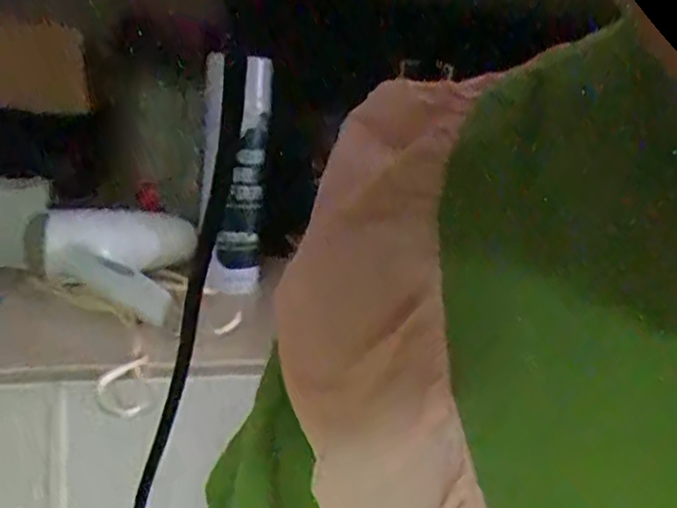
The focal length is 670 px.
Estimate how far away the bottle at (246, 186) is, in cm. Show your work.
Opposite edges: (248, 56), (236, 295)
Physical size ≈ 22.0 cm
Size in the image = √((248 - 236)² + (295 - 56)²) = 239 px
Distance = focal length · physical size / size in the image = 670 · 22.0 / 239 = 61.7 cm
